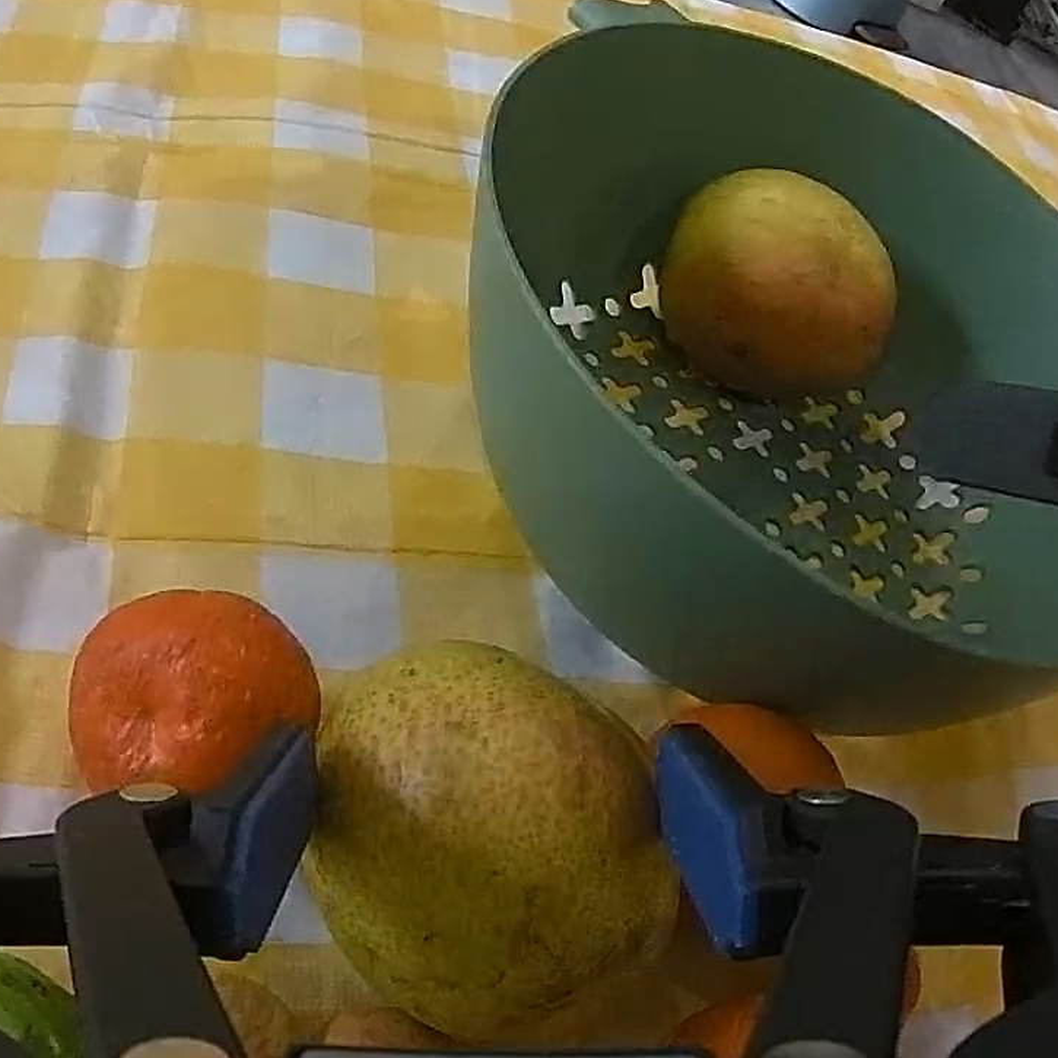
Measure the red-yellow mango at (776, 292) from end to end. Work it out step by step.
Physical size: about 6.2 cm
Opposite edges: (741, 393), (817, 181)
Size in the image = sqrt((817 - 741)^2 + (393 - 181)^2) = 225 px
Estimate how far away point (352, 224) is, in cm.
30.7
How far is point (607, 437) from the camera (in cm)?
18.0
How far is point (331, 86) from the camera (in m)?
0.345
